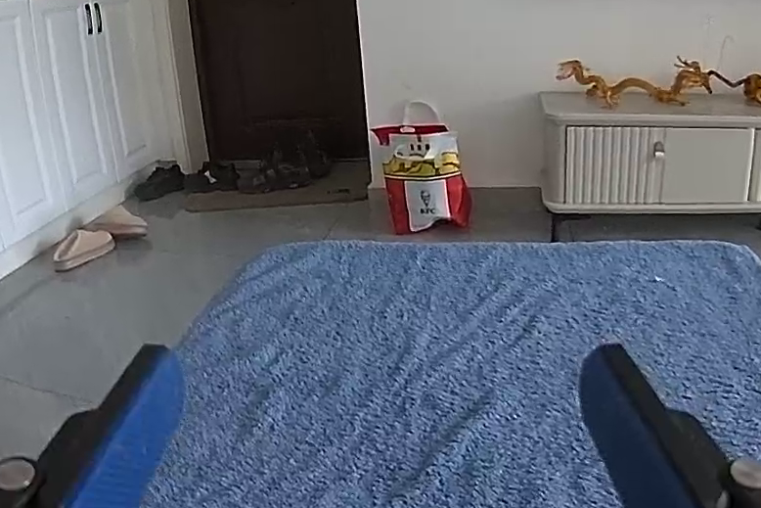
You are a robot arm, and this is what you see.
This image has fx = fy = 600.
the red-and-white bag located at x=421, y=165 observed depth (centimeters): 181.4
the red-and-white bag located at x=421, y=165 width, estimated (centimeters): 25.0
